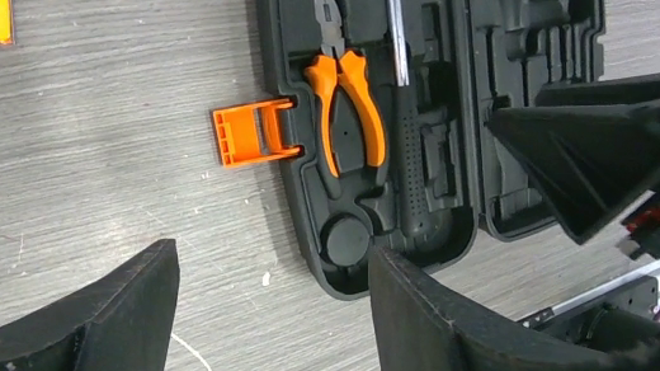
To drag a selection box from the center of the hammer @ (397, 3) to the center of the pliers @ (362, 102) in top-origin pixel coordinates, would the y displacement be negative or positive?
Positive.
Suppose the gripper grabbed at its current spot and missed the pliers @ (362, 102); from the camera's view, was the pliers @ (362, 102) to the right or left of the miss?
Right.
